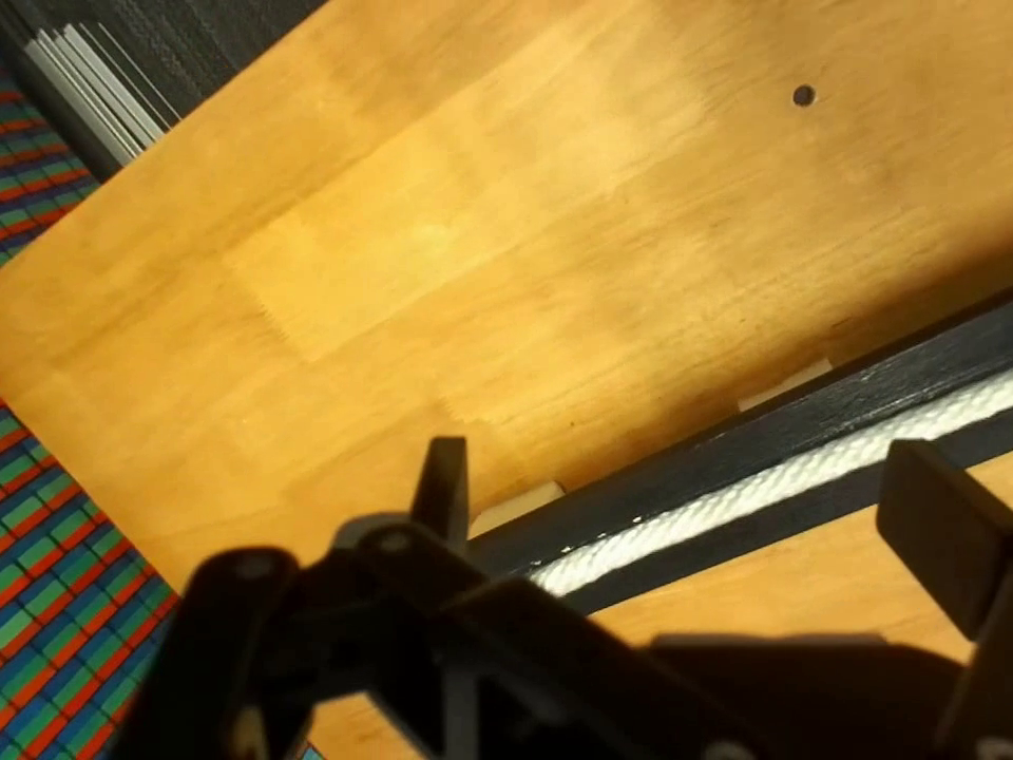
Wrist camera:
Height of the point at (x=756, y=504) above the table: 6.0 cm.
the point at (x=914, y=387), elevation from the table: 5.6 cm.
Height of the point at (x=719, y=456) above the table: 5.8 cm.
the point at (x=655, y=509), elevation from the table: 6.0 cm.
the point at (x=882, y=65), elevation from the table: 0.0 cm.
